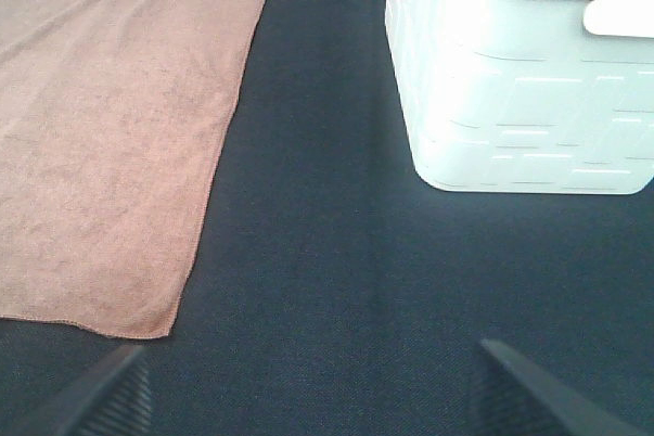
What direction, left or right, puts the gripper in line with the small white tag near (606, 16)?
right
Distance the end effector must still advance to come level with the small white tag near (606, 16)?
0.253 m
